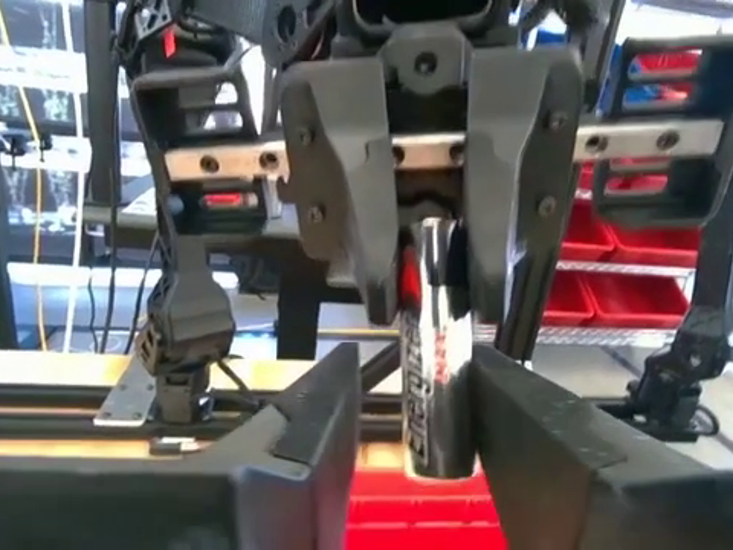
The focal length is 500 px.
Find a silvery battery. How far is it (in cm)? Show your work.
Pixel: (435, 315)
Opposite edges: (435, 219), (438, 477)
Span in pixels = √((438 - 435)² + (477 - 219)²) = 258 px
Real span ≈ 5.2 cm
Depth = focal length · real span / span in pixels = 500 · 5.2 / 258 = 10.1 cm
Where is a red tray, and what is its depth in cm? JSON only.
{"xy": [640, 300], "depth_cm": 242.7}
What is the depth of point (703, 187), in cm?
15.9
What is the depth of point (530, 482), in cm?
7.2
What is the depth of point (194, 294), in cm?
48.8
